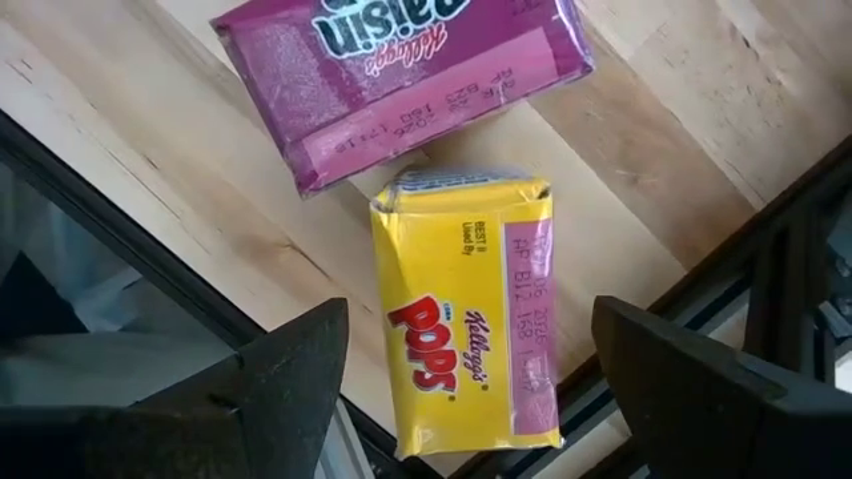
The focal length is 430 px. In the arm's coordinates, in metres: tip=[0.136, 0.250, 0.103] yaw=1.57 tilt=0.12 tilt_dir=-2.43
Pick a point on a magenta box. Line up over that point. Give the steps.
Magenta box: pixel (370, 73)
Spot straight below the gripper: (475, 313)
Gap right in the picture ≈ -0.023 m
Gap up in the picture ≈ 0.056 m
Picture right, in the arm's axes = (cos(yaw), sin(yaw)) = (cos(1.57), sin(1.57)) = (0.001, 1.000)
Picture up, in the arm's axes = (-sin(yaw), cos(yaw)) = (-1.000, 0.001)
Move = gap right · picture right + gap up · picture up = -0.023 · (0.001, 1.000) + 0.056 · (-1.000, 0.001) = (-0.056, -0.023) m
Target = tip + move = (0.136, 0.250) + (-0.056, -0.023) = (0.080, 0.227) m
Distance to move = √((-0.056)² + (-0.023)²) = 0.061 m
Lined up to begin with (within 0.02 m)? 0.061 ≥ 0.02, so no
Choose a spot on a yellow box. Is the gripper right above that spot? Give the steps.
Yellow box: pixel (462, 225)
Spot straight below the gripper: (475, 313)
Gap right in the picture ≈ -0.004 m
Gap up in the picture ≈ 0.024 m
Picture right, in the arm's axes = (cos(yaw), sin(yaw)) = (cos(1.57), sin(1.57)) = (0.001, 1.000)
Picture up, in the arm's axes = (-sin(yaw), cos(yaw)) = (-1.000, 0.001)
Move = gap right · picture right + gap up · picture up = -0.004 · (0.001, 1.000) + 0.024 · (-1.000, 0.001) = (-0.024, -0.004) m
Target = tip + move = (0.136, 0.250) + (-0.024, -0.004) = (0.112, 0.246) m
Distance to move = √((-0.024)² + (-0.004)²) = 0.024 m
Lined up (within 0.02 m)? 0.024 ≥ 0.02, so no
